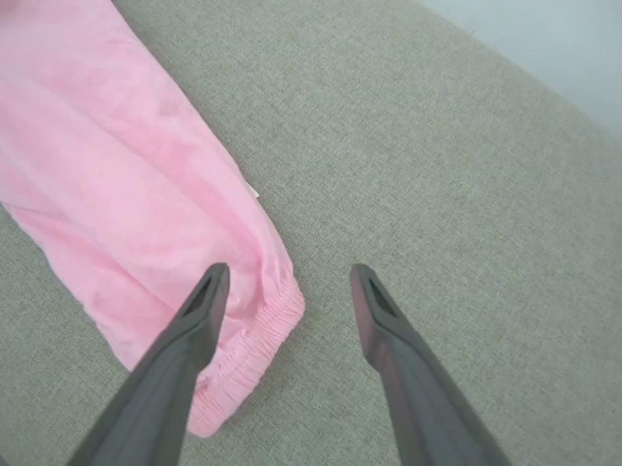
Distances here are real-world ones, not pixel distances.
<question>How far is pixel (590, 159) to pixel (146, 53)? Tell me briefly.</question>
<answer>The distance of pixel (590, 159) from pixel (146, 53) is about 35.3 cm.</answer>
<question>From the camera's point of view, how much farther is pixel (590, 159) than pixel (381, 155)? Tell me briefly.</question>
<answer>The range offset of pixel (590, 159) beyond pixel (381, 155) is 4.0 cm.</answer>
<question>What's the camera's distance to pixel (391, 24)? Tell me briefly.</question>
<answer>The camera is separated from pixel (391, 24) by 28.5 cm.</answer>
<question>does pixel (146, 53) exceed 30 cm in distance from the camera
Write 1 for yes and 0 for no.</question>
<answer>0</answer>
<question>In the actual world, pixel (391, 24) is how far from pixel (620, 172)? Use a full sentence.</question>
<answer>Measured point to point, pixel (391, 24) and pixel (620, 172) are 23.1 cm apart.</answer>
